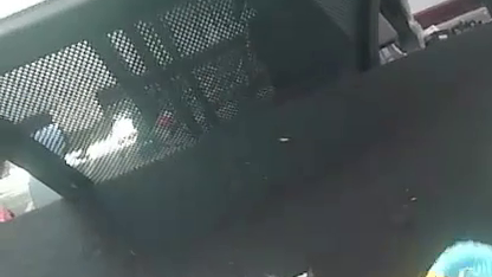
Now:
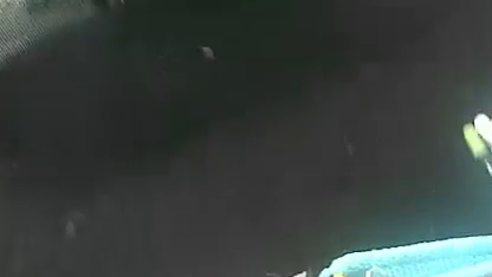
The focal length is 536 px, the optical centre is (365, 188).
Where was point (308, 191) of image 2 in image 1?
[379, 238]
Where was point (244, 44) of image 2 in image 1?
[315, 128]
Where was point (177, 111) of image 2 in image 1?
[262, 189]
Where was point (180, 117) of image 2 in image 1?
[264, 193]
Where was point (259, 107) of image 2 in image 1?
[331, 175]
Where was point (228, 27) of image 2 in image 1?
[301, 117]
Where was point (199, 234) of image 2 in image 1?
out of view
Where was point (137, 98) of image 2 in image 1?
[229, 184]
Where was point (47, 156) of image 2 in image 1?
[157, 240]
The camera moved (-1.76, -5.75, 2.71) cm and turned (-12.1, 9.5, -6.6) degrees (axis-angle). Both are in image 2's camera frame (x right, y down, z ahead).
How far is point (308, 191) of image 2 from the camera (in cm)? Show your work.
Match in image 1: (379, 238)
Lens distortion: small
With the camera's turn undone = (379, 238) rotated by (12.1, -9.5, 6.6) degrees = (290, 120)
Parallax in y = 120 - 191 = -71 px
Pixels from centre = 120 - 188 = -68 px
Depth = (focal length * move down - pixels from centre * move ahead) / parallax = (536 * (-5.75) - (-68) * 2.71) / (-71) = (-3082 - (-184.28)) / (-71) = -2897.72 / (-71) = 40.8 cm
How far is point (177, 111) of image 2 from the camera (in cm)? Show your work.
Match in image 1: (262, 189)
Lens distortion: small
With the camera's turn undone = (262, 189) rotated by (12.1, -9.5, 6.6) degrees = (169, 53)
Parallax in y = 53 - 111 = -58 px
Pixels from centre = 53 - 188 = -135 px
Depth = (focal length * move down - pixels from centre * move ahead) / parallax = (536 * (-5.75) - (-135) * 2.71) / (-58) = (-3082 - (-365.85)) / (-58) = -2716.15 / (-58) = 46.8 cm
